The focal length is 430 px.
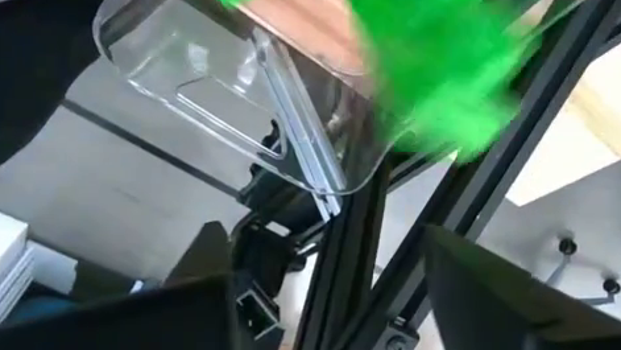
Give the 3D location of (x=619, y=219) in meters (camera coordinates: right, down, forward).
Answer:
(1.283, 0.187, 1.684)

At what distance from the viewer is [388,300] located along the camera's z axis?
193 millimetres

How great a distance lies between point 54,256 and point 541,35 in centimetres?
406.2

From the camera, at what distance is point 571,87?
0.18m

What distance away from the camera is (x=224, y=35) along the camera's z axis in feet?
1.02

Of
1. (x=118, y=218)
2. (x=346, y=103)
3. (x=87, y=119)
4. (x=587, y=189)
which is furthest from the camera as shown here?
(x=118, y=218)

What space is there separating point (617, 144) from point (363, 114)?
0.21 metres

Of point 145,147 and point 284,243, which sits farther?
point 145,147

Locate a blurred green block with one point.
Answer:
[438, 49]

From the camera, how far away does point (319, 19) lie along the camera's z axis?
305mm

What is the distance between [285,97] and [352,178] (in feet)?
0.24

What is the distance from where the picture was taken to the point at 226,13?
12.40 inches

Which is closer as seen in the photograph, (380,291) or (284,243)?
(380,291)

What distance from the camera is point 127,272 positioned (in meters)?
3.72

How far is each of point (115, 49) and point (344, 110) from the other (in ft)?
0.52

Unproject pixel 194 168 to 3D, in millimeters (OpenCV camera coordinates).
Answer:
(-616, -36, 2335)

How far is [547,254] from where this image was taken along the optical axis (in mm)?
1969

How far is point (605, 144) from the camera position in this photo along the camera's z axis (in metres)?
0.33
